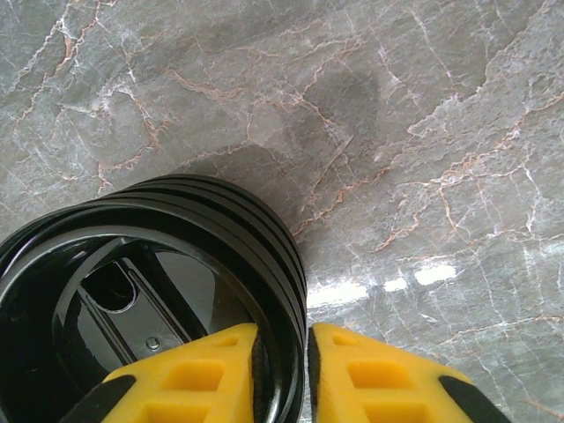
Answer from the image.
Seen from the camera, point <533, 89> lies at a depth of 11.7 centimeters.
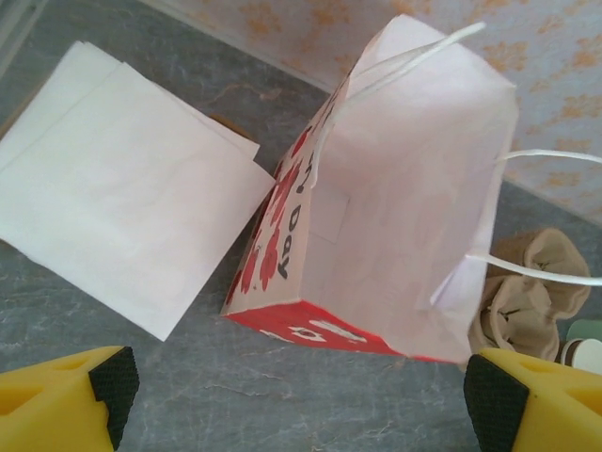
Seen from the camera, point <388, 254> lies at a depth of 35.4 centimeters.
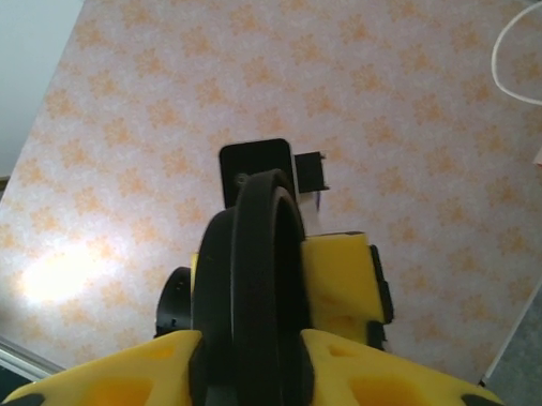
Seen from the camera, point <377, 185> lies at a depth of 77.2 centimeters.
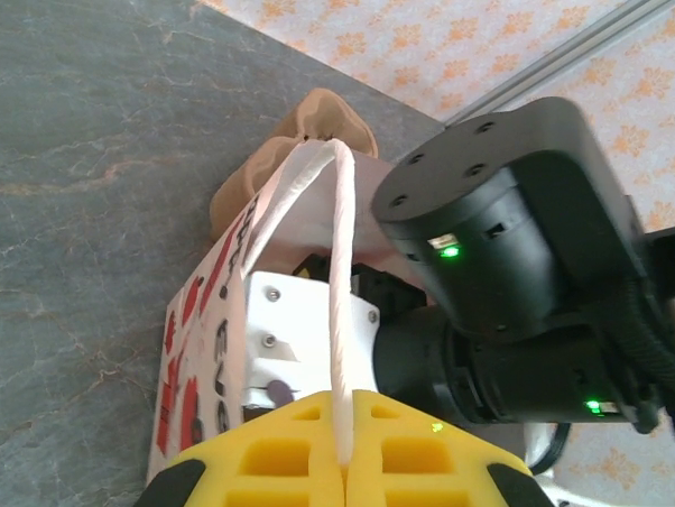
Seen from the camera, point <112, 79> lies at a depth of 44.1 centimeters.
